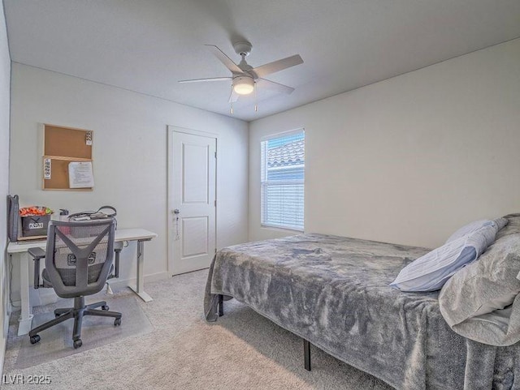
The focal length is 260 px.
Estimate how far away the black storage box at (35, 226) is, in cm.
252.1
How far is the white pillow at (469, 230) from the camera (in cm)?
198.0
